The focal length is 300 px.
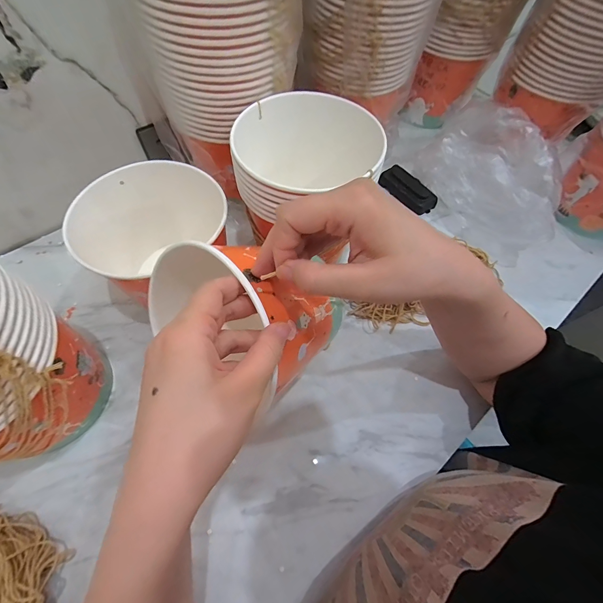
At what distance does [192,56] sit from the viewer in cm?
31.8

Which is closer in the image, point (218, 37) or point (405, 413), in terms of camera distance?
point (218, 37)

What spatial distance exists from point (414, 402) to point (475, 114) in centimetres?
45.7

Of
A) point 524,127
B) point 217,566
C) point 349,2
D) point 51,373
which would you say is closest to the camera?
point 51,373

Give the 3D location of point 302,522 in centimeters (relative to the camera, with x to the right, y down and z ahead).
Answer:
(0.1, 23.0, 31.7)

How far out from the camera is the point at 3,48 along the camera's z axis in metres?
0.319

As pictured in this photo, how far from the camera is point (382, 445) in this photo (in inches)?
14.01

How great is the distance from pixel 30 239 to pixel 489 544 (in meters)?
0.662

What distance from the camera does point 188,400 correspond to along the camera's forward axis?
0.151 meters

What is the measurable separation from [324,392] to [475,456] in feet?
0.587

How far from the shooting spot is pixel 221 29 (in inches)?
11.69

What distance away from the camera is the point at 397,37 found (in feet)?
1.308

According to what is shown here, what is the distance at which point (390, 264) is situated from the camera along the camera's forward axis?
0.583ft

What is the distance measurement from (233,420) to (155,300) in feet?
0.634

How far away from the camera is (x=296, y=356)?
257 mm

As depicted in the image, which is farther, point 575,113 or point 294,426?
point 575,113

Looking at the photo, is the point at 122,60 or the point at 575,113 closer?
the point at 122,60

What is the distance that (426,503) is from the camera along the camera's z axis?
27.3 cm

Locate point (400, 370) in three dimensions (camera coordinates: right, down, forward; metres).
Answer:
(0.131, 0.091, 0.402)

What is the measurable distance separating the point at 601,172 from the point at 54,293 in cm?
80.4

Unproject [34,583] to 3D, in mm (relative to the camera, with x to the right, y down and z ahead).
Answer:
(-227, 240, 259)

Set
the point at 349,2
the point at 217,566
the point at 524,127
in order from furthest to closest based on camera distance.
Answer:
the point at 524,127 → the point at 349,2 → the point at 217,566

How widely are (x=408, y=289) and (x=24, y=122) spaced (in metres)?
0.489
